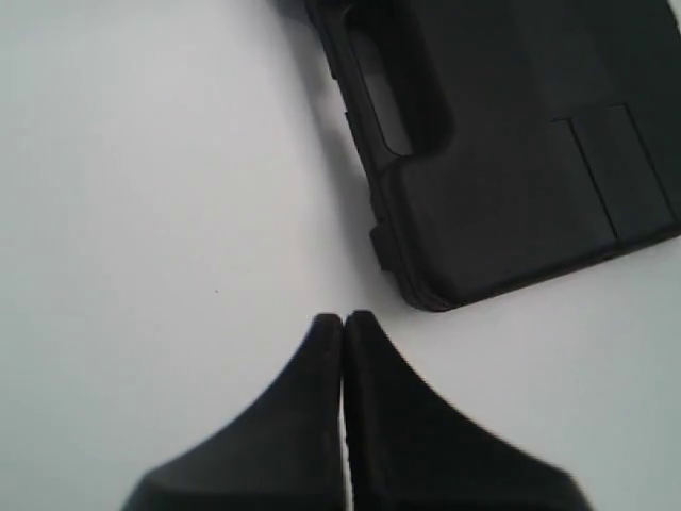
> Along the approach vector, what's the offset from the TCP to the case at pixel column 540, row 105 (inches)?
The case at pixel column 540, row 105 is 7.9 in ahead.
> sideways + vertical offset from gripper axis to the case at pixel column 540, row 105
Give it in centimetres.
Move the gripper 11.1 cm right and 3.4 cm up.
